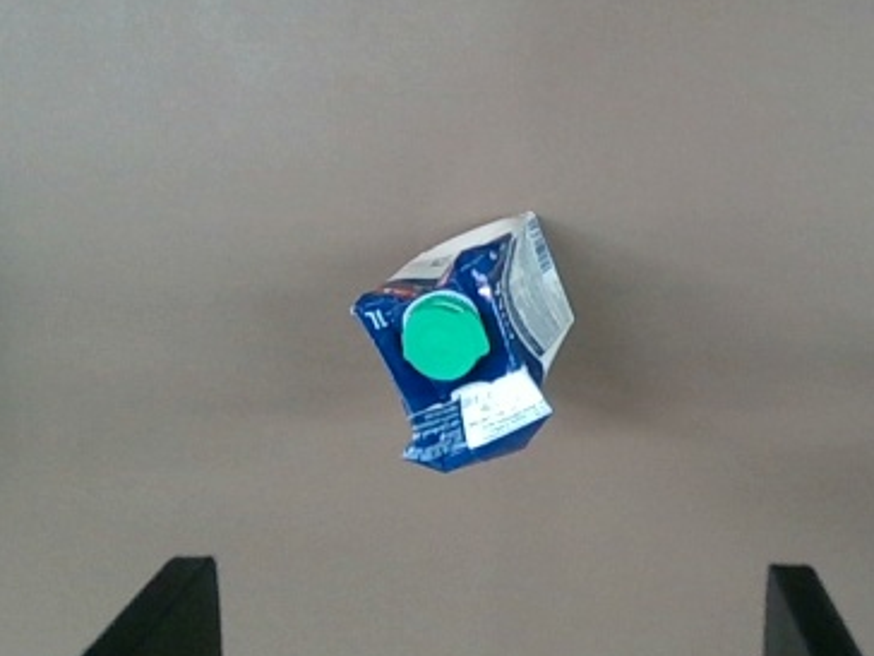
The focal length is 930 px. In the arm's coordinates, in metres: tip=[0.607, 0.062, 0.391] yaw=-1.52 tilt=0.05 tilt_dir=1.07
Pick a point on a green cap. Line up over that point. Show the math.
Green cap: pixel (443, 323)
Going straight down, the gripper lands at: (569, 291)
Error right in the image ≈ -0.043 m
Error up in the image ≈ 0.014 m, ignoring height (the point only appears below the landing spot because of the viewpoint)
Image right, in the arm's axes = (cos(yaw), sin(yaw)) = (cos(-1.52), sin(-1.52)) = (0.051, -0.999)
Image up, in the arm's axes = (-sin(yaw), cos(yaw)) = (0.999, 0.051)
Move = error right * image right + error up * image up = -0.043 * (0.051, -0.999) + 0.014 * (0.999, 0.051) = (0.012, 0.044) m
Target = tip + move = (0.607, 0.062) + (0.012, 0.044) = (0.619, 0.106) m
Distance to move = sqrt(0.012^2 + 0.044^2) = 0.046 m
Lined up before the move (within 0.02 m)? 0.046 >= 0.02, so no
